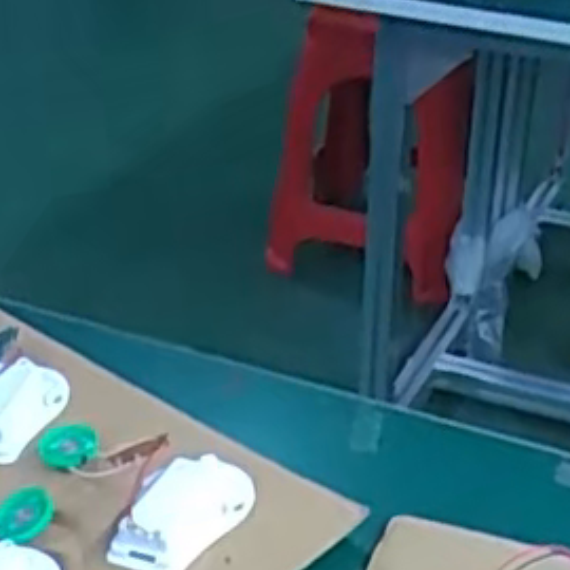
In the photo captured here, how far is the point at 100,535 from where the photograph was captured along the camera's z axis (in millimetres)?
545

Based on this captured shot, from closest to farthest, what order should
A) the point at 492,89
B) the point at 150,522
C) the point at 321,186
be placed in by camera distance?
1. the point at 150,522
2. the point at 492,89
3. the point at 321,186

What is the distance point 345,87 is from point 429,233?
278 millimetres

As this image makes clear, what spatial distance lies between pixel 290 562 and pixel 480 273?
4.581 ft

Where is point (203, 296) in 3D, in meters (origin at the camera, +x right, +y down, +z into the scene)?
(-0.146, 0.022, 2.198)

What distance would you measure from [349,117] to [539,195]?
39.1 centimetres

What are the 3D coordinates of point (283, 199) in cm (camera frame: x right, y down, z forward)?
(-0.1, -14.7, 213.4)

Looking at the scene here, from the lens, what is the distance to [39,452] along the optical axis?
59.9cm

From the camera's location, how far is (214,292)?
2.21 m

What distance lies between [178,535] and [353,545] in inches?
3.13

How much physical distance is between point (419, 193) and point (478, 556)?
1435 mm

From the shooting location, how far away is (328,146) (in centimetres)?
207.0

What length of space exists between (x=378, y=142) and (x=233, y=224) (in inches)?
24.75

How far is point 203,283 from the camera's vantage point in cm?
219.6

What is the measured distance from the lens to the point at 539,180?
216.5 cm

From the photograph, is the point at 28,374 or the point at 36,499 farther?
the point at 28,374

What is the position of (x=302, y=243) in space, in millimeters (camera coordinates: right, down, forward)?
(32, -72, 2174)

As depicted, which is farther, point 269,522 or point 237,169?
point 237,169

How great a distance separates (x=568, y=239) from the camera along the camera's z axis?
217.0 cm

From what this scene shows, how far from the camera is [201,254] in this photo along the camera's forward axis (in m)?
2.19

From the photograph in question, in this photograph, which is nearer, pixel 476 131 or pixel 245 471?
pixel 245 471

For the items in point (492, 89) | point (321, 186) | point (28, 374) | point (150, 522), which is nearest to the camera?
point (150, 522)

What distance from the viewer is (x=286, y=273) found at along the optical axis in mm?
2199
